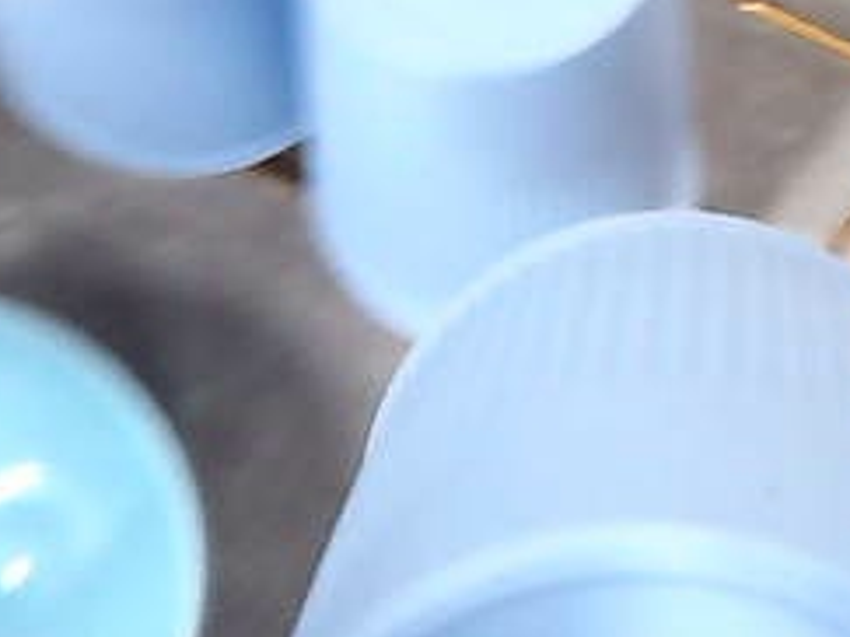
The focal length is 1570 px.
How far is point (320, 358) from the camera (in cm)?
37.5
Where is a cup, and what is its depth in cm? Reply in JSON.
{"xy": [494, 61], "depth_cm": 23.3}
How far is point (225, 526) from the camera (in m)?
0.370
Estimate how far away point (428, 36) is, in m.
0.233
